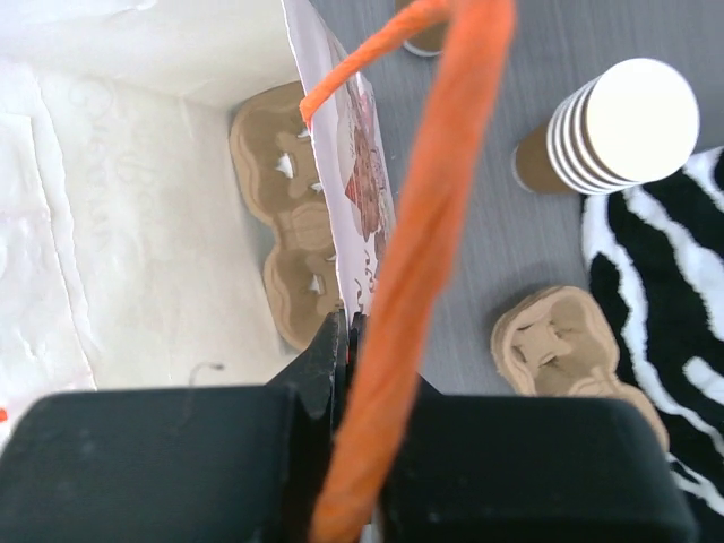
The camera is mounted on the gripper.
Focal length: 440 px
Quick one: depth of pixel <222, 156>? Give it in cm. 35.8
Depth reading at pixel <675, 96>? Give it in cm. 31.7
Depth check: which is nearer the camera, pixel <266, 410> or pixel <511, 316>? pixel <266, 410>
